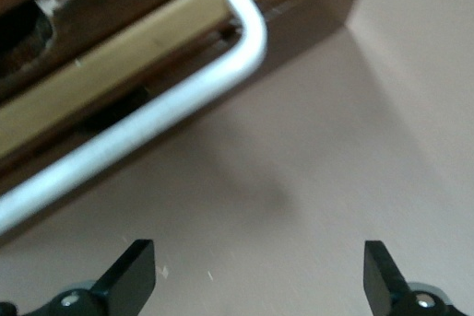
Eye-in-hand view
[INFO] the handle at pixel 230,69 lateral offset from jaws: 0.4 in left.
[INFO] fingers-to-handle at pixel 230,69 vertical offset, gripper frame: 3.4 in up.
